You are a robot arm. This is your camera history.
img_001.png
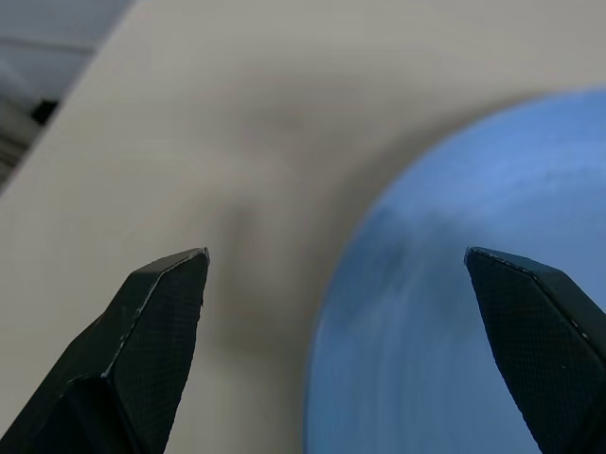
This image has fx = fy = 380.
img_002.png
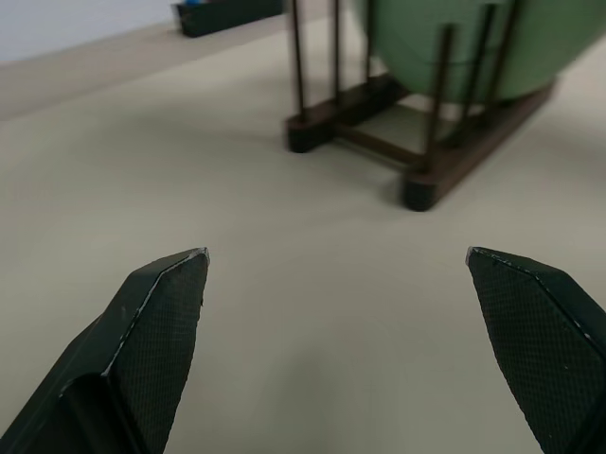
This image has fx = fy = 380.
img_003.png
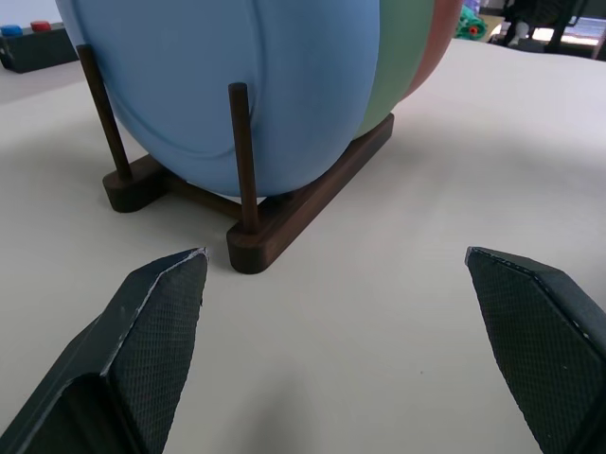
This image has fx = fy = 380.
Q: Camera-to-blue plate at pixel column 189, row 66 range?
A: 17 centimeters
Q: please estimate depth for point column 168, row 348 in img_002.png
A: 7 centimeters
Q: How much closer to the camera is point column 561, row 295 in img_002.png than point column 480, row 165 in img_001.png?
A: 6 centimeters
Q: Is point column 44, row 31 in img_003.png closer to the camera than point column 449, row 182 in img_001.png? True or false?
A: False
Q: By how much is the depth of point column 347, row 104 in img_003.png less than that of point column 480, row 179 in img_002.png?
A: 9 centimeters
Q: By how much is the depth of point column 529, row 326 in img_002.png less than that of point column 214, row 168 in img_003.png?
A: 13 centimeters
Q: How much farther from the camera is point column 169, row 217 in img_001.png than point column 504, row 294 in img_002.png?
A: 6 centimeters
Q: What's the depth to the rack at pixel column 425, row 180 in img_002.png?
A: 21 centimeters
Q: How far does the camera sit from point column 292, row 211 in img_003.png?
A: 22 centimeters
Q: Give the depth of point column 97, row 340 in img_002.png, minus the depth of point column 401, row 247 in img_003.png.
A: -17 centimeters
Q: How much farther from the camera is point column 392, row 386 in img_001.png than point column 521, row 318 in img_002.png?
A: 4 centimeters
